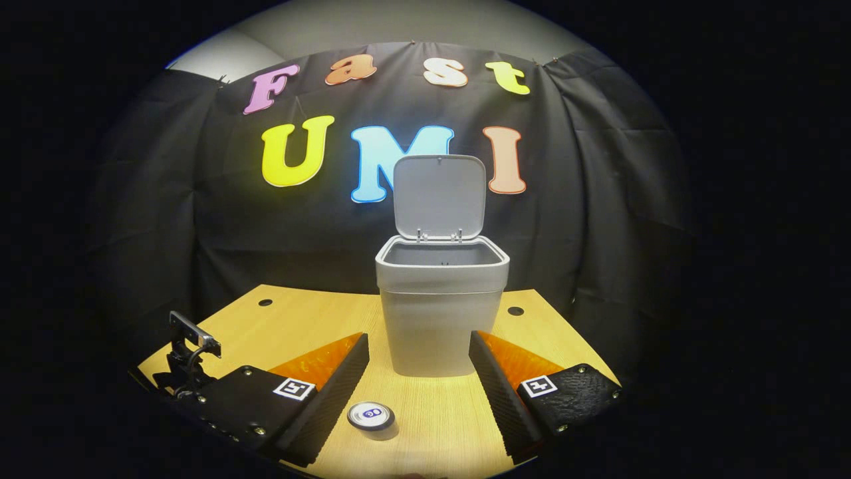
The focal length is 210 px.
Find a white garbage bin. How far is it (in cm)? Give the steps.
Position in the image: (441, 267)
Opposite edges: (376, 266), (508, 266)
Apparent size = 508 - 376 = 132 px
Real size ≈ 18.1 cm
Depth = focal length · real size / apparent size = 210 · 18.1 / 132 = 28.8 cm
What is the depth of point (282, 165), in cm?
57.9
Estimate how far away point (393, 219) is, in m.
0.672
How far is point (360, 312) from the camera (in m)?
0.587
